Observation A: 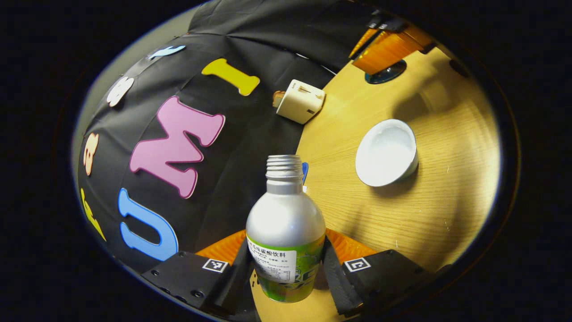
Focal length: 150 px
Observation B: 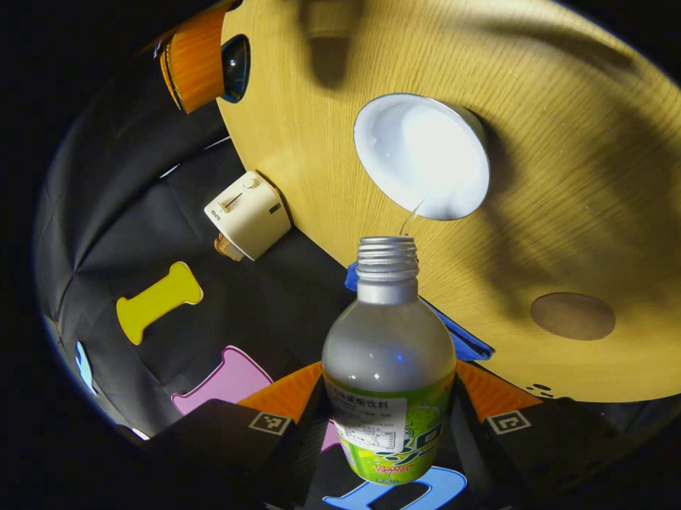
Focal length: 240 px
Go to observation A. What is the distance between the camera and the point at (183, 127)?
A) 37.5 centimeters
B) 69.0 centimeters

A

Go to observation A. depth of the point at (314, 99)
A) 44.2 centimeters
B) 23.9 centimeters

A

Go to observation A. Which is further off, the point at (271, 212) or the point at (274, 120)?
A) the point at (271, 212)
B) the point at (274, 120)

B

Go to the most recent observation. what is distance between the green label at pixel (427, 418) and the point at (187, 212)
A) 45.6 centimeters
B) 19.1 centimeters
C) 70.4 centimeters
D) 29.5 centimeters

C

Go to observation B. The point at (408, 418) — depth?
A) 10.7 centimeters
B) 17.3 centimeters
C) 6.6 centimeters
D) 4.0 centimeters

C

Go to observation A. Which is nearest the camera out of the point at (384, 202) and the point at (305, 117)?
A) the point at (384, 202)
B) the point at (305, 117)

A

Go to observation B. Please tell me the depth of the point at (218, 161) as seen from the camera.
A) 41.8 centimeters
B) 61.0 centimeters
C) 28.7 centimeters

B

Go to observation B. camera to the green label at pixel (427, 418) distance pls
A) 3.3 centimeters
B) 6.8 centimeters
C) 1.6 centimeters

B

